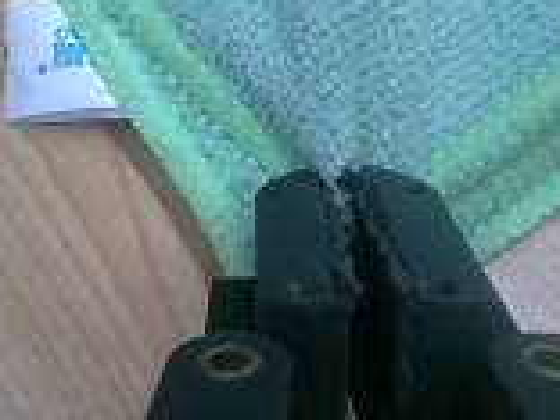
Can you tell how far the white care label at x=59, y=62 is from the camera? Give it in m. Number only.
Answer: 0.107
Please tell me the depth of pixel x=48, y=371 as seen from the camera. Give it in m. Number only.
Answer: 0.112
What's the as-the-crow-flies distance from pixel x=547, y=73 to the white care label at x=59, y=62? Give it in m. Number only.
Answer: 0.064
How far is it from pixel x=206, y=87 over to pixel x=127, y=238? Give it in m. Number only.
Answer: 0.032
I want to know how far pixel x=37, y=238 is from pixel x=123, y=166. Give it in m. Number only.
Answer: 0.017
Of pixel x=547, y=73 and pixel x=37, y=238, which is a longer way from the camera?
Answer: pixel x=37, y=238
